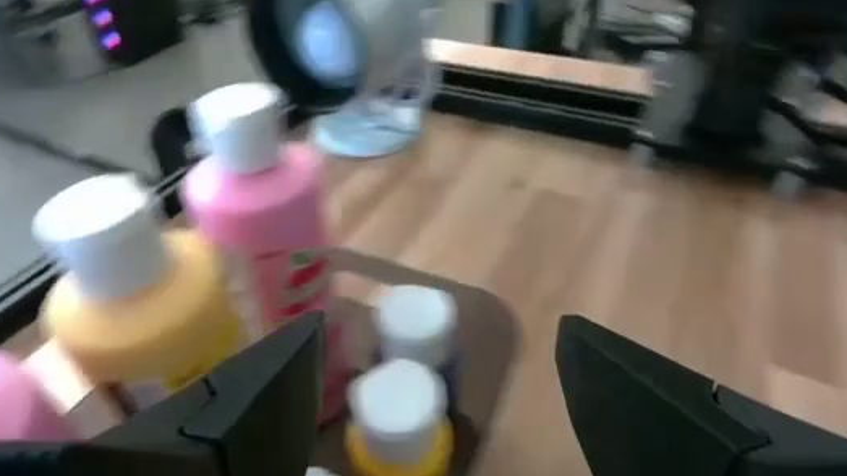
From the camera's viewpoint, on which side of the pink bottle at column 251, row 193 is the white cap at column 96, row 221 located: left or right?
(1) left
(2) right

(1) left

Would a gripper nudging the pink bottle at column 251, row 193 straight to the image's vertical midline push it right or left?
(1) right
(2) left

(1) right

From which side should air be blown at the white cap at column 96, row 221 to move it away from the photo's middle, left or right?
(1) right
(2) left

(1) right

